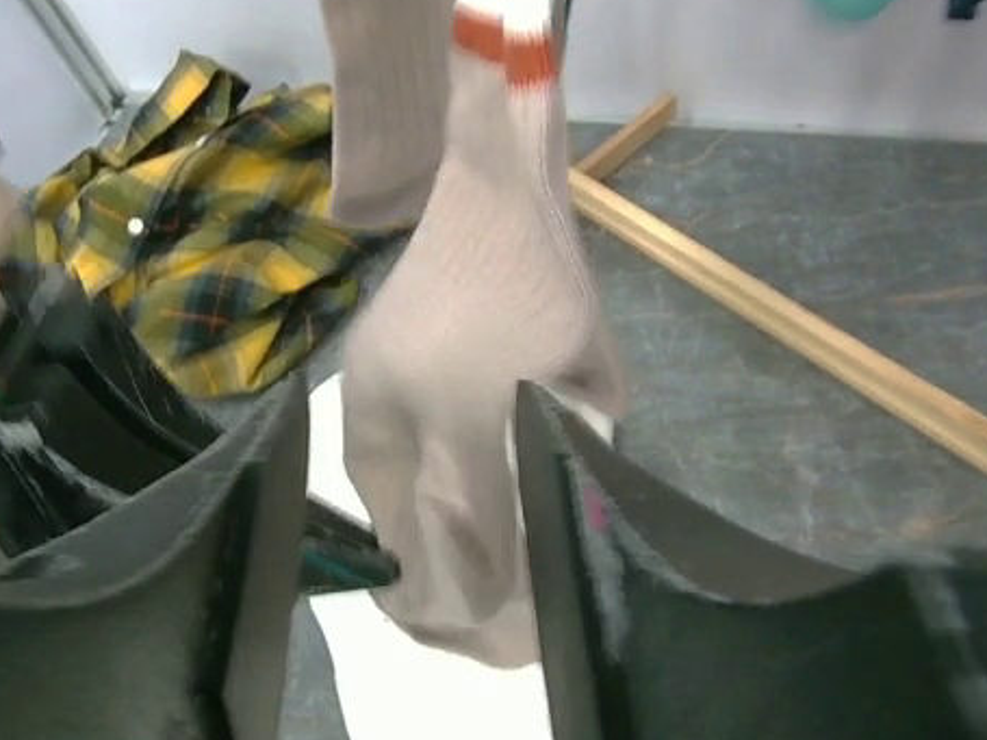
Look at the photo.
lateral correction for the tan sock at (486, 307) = right
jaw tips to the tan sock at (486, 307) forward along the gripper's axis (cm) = 4
